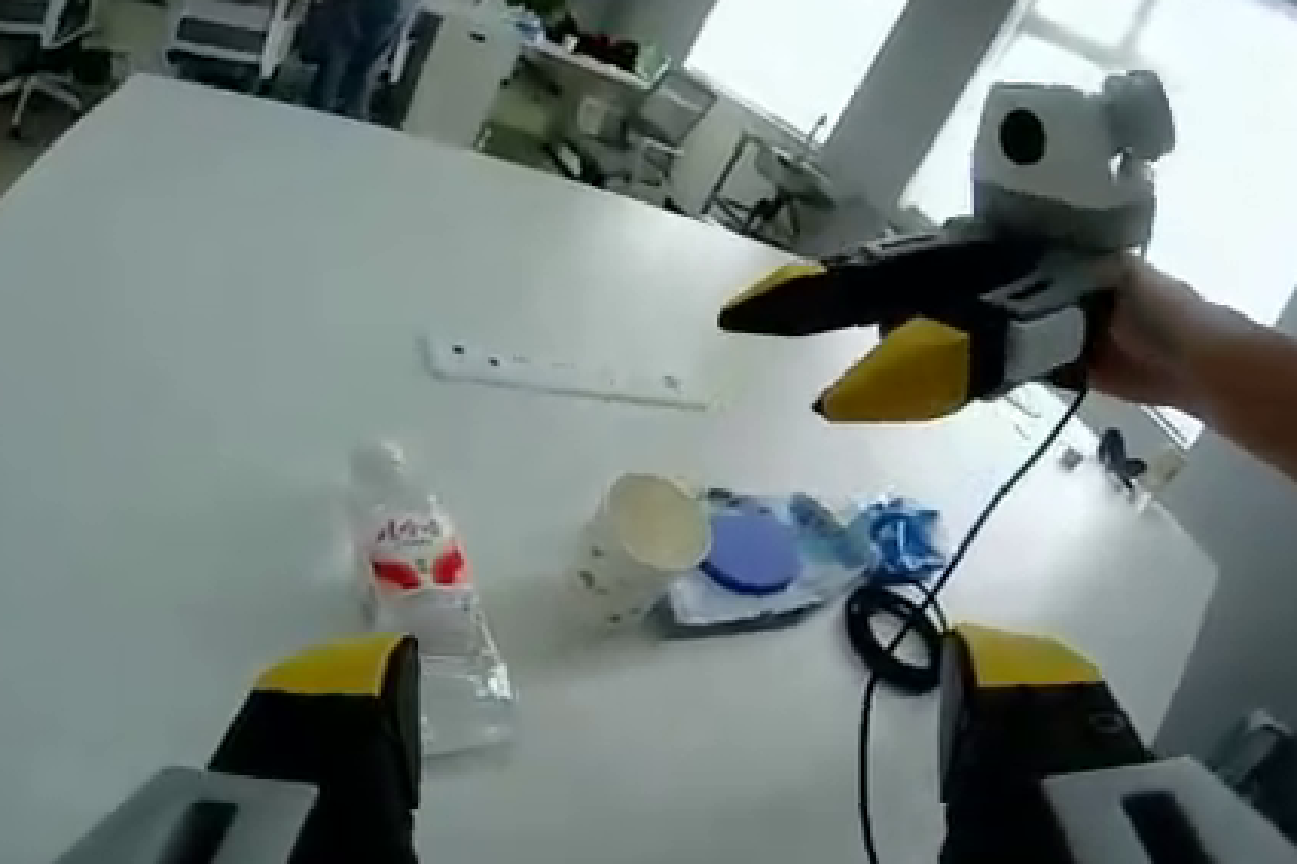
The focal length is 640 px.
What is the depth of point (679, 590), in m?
0.407
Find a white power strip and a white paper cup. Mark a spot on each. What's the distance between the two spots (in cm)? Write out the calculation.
White power strip: pixel (462, 361), depth ≈ 51.0 cm
White paper cup: pixel (645, 538), depth ≈ 33.8 cm
Difference in the image plane ≈ 18.6 cm
Depth difference = 51.0 − 33.8 = 17.2 cm
Straight-line distance = √(difference in the image plane² + depth difference²) = √(18.6² + 17.2²) = 25.3 cm
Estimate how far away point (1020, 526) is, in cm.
80.0
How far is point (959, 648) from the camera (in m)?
0.098
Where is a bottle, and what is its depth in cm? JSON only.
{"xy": [422, 593], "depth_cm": 26.1}
